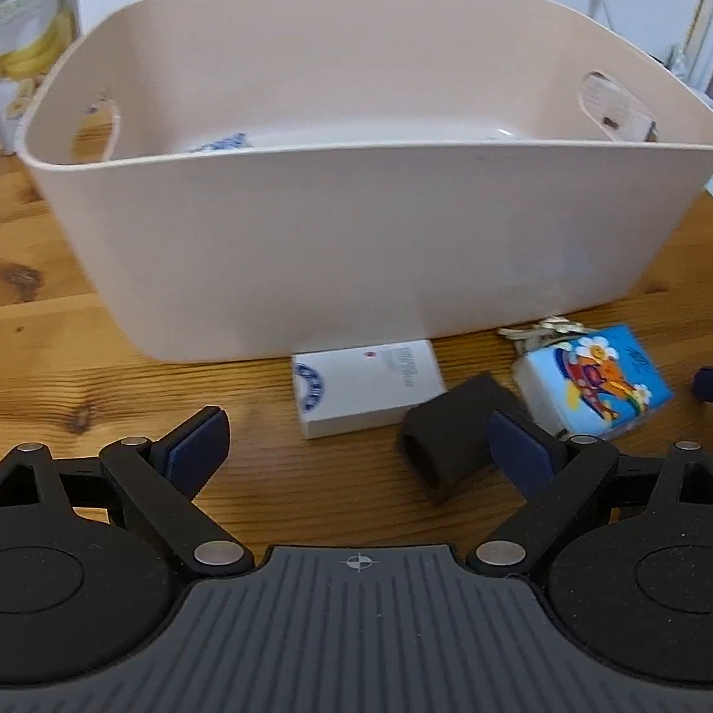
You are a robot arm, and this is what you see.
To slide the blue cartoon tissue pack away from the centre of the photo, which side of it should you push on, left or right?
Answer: left
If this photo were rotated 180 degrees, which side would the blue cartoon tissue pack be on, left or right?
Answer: left
